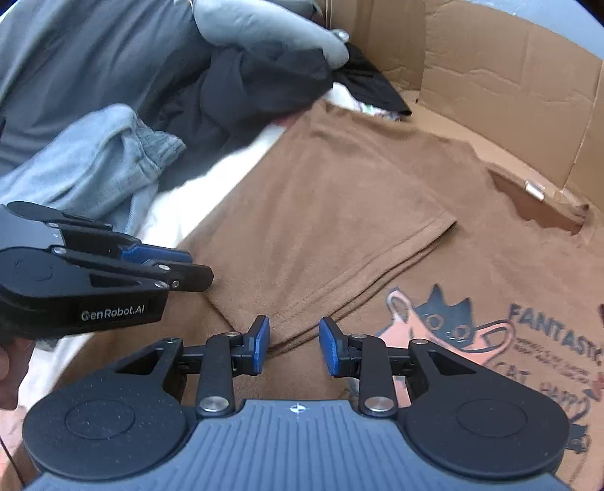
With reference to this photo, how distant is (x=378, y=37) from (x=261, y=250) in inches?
18.92

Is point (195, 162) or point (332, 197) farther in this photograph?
point (195, 162)

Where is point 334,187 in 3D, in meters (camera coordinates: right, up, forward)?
(0.031, 0.060, 0.241)

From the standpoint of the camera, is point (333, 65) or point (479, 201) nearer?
point (479, 201)

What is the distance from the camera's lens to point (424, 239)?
205 mm

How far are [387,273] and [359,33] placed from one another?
1.613 ft

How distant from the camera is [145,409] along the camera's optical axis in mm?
51

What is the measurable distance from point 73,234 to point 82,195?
0.10 metres

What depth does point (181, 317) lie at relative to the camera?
0.19m

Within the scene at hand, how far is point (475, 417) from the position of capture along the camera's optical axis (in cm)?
4.6

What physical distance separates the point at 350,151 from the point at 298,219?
96 mm

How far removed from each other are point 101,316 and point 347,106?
327mm

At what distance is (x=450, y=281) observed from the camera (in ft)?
0.61

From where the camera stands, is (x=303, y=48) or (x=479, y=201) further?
(x=303, y=48)

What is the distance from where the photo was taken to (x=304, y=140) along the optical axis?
0.27 metres

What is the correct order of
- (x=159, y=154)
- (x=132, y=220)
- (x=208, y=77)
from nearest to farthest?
(x=132, y=220) → (x=159, y=154) → (x=208, y=77)

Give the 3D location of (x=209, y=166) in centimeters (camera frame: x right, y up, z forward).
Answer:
(-9.3, 9.4, 27.7)

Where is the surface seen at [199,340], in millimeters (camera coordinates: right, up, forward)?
(-68, -58, 179)

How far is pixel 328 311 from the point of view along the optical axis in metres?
0.18

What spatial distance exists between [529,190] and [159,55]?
1.755 feet

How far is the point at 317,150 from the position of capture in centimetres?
26.4

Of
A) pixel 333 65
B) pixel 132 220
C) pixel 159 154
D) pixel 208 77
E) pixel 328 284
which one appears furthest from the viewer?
pixel 333 65

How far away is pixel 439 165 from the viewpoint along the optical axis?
10.32 inches
